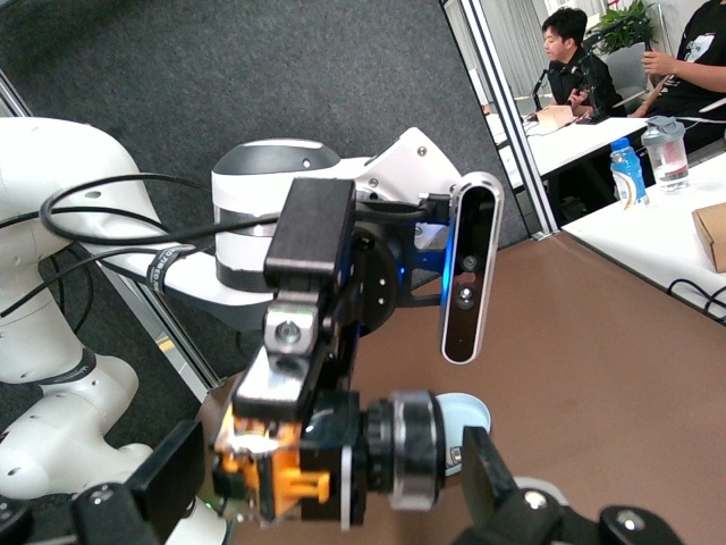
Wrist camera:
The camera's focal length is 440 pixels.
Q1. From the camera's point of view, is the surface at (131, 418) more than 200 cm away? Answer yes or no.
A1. No

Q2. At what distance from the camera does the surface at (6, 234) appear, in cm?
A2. Roughly 44.7 cm.

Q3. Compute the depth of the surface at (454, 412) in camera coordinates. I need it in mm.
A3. Depth: 803 mm.

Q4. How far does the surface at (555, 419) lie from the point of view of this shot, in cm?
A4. About 70.6 cm from the camera.

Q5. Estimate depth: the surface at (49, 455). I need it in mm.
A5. Around 595 mm.

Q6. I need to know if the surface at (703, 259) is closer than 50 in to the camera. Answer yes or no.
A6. Yes

